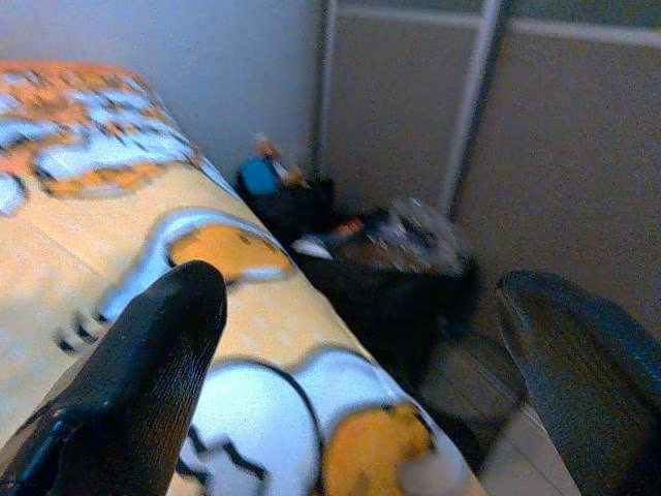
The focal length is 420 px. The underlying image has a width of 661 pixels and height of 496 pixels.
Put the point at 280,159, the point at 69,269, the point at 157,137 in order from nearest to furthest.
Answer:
the point at 69,269, the point at 157,137, the point at 280,159

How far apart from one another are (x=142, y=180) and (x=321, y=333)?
1.040 ft

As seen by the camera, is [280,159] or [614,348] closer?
[614,348]

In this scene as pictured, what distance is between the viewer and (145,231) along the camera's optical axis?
41.4cm

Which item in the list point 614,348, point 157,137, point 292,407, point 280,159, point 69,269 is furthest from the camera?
point 280,159

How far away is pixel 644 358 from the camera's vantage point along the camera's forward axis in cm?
6.3

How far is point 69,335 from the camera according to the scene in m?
0.296

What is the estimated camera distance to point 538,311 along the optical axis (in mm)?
84

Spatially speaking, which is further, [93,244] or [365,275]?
[365,275]

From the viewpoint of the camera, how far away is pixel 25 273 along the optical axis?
33.8cm

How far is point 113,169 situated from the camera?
531 mm

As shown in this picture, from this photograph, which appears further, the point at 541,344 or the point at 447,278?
the point at 447,278

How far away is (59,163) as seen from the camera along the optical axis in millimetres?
533

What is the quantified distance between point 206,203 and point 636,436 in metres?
0.473

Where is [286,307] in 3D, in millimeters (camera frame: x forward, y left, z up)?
(364, 39, -54)

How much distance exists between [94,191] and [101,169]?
2.55 inches

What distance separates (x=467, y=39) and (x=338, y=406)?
865 millimetres

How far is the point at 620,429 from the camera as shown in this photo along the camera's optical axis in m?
0.065

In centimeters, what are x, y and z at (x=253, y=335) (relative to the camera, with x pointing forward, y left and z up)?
(32.3, 6.0, -7.0)

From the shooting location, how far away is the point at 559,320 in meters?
0.078

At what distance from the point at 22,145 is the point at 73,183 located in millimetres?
165

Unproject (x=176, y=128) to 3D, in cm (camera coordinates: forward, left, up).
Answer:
(76.4, 28.5, 21.3)

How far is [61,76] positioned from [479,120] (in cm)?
94.3
